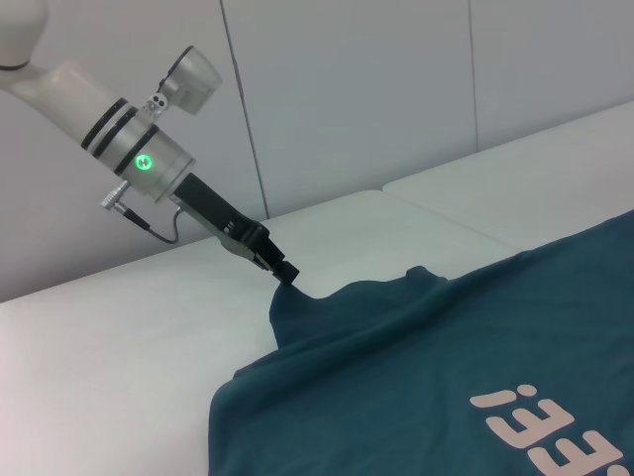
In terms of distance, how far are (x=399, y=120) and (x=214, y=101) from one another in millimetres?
294

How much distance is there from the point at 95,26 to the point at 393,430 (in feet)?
1.944

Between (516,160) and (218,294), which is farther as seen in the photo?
(516,160)

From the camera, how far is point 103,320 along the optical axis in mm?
675

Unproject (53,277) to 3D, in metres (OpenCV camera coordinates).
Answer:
(-0.360, 0.050, 0.812)

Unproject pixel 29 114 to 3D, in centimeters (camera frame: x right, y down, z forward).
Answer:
(-35.7, -15.3, 73.8)

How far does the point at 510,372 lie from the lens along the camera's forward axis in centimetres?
47.8

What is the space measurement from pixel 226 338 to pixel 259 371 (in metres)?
0.107

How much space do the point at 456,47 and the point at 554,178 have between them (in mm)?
255

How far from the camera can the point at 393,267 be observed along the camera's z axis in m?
0.679

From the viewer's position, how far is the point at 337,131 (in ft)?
2.962

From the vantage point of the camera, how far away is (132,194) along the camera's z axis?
816 mm

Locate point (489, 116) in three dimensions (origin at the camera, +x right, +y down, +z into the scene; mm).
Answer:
(278, -206, 1004)

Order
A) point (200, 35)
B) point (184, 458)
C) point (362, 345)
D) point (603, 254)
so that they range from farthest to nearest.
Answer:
point (200, 35)
point (603, 254)
point (362, 345)
point (184, 458)

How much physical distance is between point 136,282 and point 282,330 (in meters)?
0.262

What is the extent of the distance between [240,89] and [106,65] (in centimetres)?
17.2

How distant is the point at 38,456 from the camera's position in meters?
0.477

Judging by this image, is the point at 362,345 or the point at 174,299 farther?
the point at 174,299

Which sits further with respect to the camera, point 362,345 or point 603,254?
point 603,254

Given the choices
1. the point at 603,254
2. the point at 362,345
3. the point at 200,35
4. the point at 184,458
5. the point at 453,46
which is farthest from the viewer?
the point at 453,46

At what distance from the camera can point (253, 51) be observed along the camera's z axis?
2.674 ft

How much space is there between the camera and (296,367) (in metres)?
0.500

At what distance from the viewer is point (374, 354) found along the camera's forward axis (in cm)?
52.3
